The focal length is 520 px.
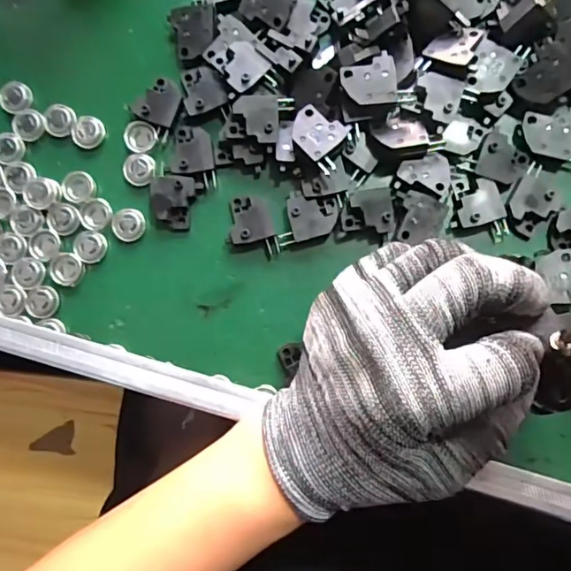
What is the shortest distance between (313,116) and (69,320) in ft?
0.576

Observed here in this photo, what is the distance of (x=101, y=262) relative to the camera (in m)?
0.292

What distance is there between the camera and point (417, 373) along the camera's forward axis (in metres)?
0.177

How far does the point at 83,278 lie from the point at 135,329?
0.041 m

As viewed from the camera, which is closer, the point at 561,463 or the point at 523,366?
the point at 523,366

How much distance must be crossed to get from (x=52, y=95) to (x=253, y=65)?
121 millimetres

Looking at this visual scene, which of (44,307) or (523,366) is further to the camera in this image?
(44,307)

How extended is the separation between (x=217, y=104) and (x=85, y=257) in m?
0.113

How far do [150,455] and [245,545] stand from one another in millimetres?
187

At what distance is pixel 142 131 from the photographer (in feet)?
0.973

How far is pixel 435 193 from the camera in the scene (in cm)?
27.6

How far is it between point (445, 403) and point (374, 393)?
24 mm

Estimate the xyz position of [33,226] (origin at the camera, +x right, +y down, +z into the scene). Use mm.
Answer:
(-143, -33, 294)

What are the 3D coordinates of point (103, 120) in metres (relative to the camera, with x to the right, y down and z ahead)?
(-0.104, -0.095, 0.299)

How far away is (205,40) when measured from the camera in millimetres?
290

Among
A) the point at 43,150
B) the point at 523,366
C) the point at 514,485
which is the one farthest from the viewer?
the point at 43,150

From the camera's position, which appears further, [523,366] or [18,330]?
[18,330]

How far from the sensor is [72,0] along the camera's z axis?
0.307 metres

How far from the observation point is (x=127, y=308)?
0.290m

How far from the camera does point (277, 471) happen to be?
21.9cm

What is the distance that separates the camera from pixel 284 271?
0.945 feet

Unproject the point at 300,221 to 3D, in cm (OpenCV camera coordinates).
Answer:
(0.8, -3.5, 28.1)

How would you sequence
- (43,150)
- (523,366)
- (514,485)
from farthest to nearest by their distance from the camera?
(43,150) → (514,485) → (523,366)
